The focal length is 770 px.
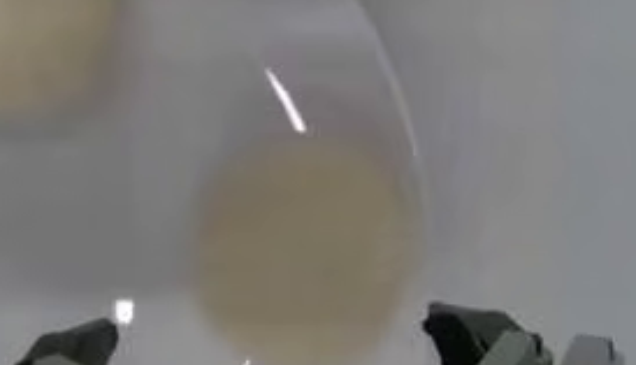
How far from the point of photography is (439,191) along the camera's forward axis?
329 mm

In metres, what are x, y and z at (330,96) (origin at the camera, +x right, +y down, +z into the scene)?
(0.004, -0.033, 0.296)

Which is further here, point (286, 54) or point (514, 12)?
point (514, 12)

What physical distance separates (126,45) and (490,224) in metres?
0.174

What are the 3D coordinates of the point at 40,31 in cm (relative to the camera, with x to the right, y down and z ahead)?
(-9.6, -5.2, 25.3)

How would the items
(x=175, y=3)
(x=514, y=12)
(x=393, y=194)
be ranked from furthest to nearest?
1. (x=514, y=12)
2. (x=393, y=194)
3. (x=175, y=3)

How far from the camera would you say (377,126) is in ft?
0.998

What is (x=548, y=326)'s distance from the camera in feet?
1.166

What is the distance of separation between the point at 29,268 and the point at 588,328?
0.249 meters

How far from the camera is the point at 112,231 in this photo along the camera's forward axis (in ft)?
0.880

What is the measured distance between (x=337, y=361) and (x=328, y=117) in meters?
0.094

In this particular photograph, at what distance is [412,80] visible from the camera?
32.5 cm

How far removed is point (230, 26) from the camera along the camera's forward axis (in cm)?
27.9

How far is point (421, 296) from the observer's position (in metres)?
0.319

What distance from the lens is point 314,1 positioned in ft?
0.950

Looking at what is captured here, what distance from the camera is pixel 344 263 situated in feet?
0.991

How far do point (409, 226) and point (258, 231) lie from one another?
0.211 ft

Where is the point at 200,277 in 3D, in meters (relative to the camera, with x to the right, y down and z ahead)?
(-0.044, 0.035, 0.281)

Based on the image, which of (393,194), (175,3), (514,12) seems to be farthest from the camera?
(514,12)

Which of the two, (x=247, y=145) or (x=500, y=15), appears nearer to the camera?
(x=247, y=145)

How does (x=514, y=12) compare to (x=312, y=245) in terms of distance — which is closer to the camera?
(x=312, y=245)

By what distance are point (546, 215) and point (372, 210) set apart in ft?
0.309

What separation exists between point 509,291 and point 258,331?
0.120 m
